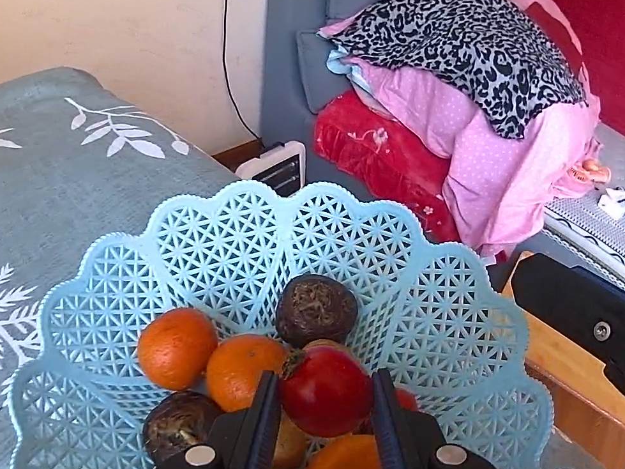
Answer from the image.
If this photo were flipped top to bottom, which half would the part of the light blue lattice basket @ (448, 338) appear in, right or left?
right
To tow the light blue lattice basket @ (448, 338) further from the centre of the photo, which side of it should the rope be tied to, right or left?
right
